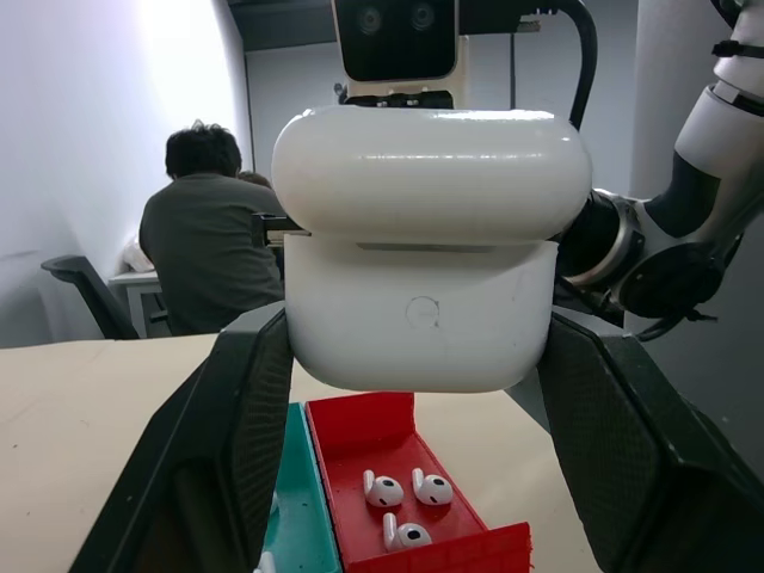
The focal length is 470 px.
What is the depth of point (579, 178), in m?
0.07
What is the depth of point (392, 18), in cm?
15.5
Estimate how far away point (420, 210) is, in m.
0.07
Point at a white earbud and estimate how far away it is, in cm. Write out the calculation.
Location: (433, 490)
Endpoints: (413, 483), (451, 497)
Size in the image = √((451 − 413)² + (497 − 483)²) = 40 px
Physical size ≈ 2.5 cm
Distance = focal length × physical size / size in the image = 470 × 2.5 / 40 = 29.4 cm
